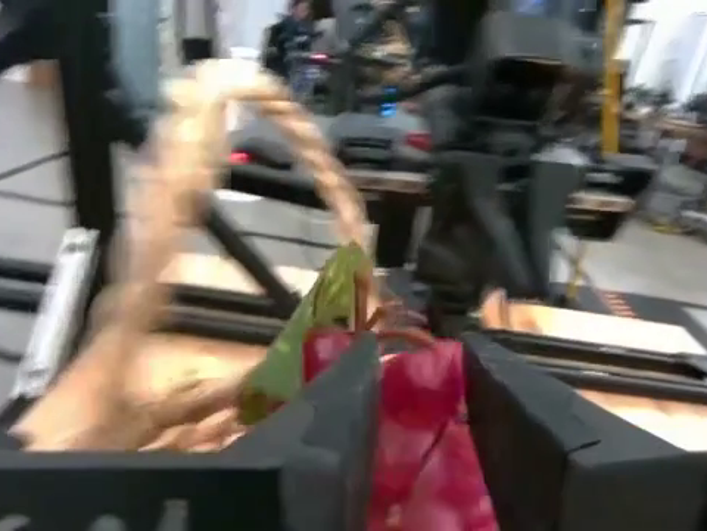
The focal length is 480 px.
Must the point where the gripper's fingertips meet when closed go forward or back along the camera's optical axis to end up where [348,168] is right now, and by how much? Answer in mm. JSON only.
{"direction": "forward", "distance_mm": 153}

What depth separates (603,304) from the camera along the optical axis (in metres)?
2.617

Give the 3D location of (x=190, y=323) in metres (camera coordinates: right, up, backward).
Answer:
(-0.169, -0.061, -0.508)

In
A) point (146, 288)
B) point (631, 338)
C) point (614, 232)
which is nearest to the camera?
point (146, 288)

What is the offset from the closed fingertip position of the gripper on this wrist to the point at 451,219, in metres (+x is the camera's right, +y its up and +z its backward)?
(0.037, 0.045, -0.152)

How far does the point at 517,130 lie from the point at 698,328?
2961 millimetres

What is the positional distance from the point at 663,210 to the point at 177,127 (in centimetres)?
504.1

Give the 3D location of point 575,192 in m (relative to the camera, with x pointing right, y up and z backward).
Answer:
(0.121, 0.040, -0.252)

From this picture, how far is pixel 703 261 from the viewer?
138.22 inches

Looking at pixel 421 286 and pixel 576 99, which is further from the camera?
pixel 421 286

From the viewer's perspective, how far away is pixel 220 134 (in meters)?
0.121

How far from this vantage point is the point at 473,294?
1.537 feet

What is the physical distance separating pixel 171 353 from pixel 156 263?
396mm

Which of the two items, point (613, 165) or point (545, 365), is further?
point (545, 365)

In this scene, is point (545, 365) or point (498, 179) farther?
point (545, 365)

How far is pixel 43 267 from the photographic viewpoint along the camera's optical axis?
0.540 metres

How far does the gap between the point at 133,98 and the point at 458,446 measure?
0.421 metres

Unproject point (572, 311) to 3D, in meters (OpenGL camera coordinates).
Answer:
(0.323, -0.069, -0.682)

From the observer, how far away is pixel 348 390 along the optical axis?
7.5 cm

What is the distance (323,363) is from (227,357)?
402mm

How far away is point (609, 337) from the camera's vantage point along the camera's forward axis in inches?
24.85

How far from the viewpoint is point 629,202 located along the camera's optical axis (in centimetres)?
28.0

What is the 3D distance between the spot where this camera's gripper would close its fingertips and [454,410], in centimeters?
1.4

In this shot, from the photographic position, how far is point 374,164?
0.857 feet

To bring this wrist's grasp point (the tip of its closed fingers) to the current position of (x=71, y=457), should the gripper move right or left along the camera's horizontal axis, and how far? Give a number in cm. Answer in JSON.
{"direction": "left", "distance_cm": 3.8}

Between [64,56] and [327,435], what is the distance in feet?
1.434

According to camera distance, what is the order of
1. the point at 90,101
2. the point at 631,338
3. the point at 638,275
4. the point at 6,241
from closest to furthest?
the point at 90,101 < the point at 631,338 < the point at 6,241 < the point at 638,275
